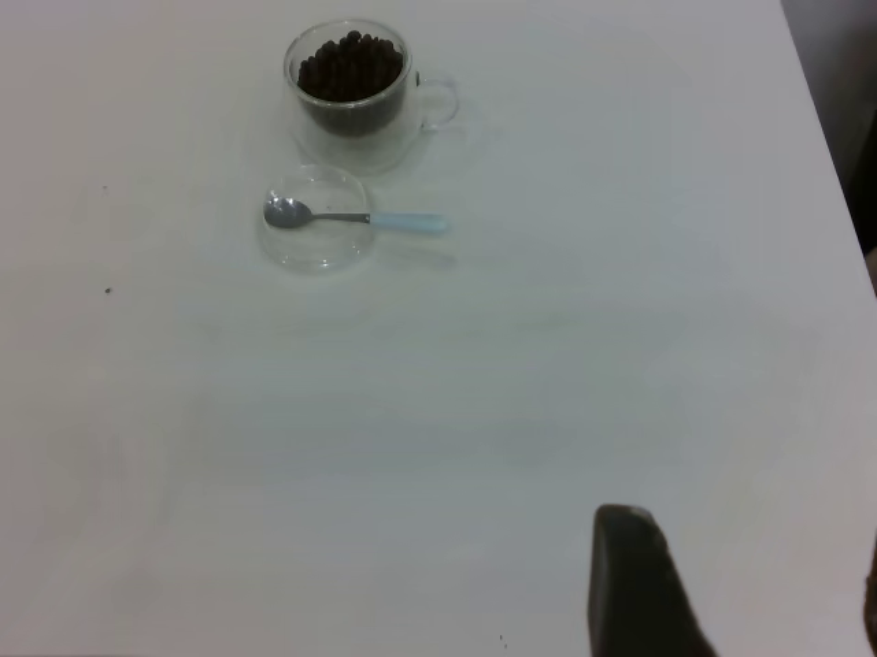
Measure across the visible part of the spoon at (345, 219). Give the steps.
True size ≈ 12.6 cm
Opposite edges: (263, 209), (441, 232)
Size in pixels = √((441 − 263)² + (232 − 209)²) = 179 px
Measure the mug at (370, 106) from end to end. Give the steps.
True size ≈ 10.6 cm
Opposite edges: (308, 30), (406, 151)
Size in pixels = √((406 − 308)² + (151 − 30)²) = 156 px
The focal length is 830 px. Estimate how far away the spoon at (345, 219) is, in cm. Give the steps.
Distance from the camera = focal length × true size / size in pixels = 830 × 12.6 / 179 = 58.4 cm
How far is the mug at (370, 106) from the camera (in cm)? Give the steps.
Distance from the camera = focal length × true size / size in pixels = 830 × 10.6 / 156 = 56.4 cm
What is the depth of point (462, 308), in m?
0.536
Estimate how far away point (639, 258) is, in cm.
54.9
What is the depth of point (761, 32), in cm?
65.0
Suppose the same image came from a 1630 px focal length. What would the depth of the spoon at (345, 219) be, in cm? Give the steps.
Distance from the camera = focal length × true size / size in pixels = 1630 × 12.6 / 179 = 114.7 cm
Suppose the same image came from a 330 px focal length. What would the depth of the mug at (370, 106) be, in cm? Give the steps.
Distance from the camera = focal length × true size / size in pixels = 330 × 10.6 / 156 = 22.4 cm
